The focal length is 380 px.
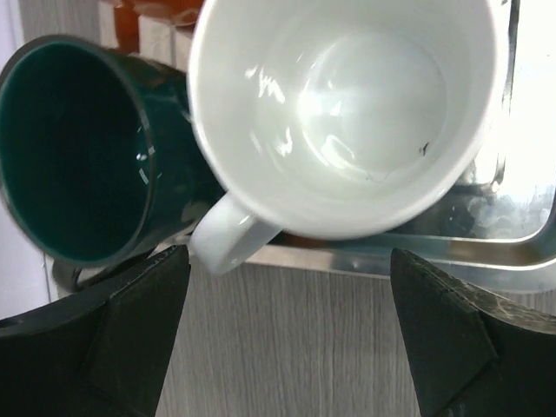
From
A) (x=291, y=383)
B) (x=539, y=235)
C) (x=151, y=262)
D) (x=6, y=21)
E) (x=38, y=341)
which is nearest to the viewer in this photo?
(x=38, y=341)

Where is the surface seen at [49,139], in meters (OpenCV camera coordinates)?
(-0.104, -0.031, 0.175)

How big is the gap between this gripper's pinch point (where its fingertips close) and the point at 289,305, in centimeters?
7.7

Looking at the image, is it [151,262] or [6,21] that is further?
[6,21]

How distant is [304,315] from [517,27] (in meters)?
0.174

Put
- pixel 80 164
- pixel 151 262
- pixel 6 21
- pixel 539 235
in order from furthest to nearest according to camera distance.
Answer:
1. pixel 6 21
2. pixel 80 164
3. pixel 539 235
4. pixel 151 262

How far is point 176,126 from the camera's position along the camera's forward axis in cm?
14.5

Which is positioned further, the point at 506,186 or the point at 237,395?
the point at 237,395

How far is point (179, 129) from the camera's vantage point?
0.146 metres

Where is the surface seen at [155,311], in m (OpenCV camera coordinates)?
(-0.037, 0.031, 0.116)

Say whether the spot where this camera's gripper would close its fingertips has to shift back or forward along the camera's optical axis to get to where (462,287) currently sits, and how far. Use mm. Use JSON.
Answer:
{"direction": "back", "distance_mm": 50}

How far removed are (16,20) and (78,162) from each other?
168 millimetres

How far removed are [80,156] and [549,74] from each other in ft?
0.707

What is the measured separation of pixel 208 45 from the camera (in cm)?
12.8

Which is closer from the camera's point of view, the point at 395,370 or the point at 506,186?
the point at 506,186

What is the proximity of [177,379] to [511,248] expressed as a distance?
22.1cm

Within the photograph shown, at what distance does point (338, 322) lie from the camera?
0.206m

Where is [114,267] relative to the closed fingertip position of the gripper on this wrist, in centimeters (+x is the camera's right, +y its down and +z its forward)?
(-7.2, 0.6, 0.9)

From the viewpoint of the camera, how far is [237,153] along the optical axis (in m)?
0.135

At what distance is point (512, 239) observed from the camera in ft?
0.545

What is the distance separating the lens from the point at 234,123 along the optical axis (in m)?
0.139

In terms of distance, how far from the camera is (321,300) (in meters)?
0.208

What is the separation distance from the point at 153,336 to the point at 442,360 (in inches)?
3.25

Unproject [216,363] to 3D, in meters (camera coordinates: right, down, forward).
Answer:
(-0.039, 0.100, 0.243)

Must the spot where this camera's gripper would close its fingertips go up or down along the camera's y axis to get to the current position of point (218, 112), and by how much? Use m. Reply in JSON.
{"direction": "up", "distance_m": 0.052}

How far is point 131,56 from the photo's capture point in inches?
5.80

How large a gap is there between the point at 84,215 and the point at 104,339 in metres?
0.109
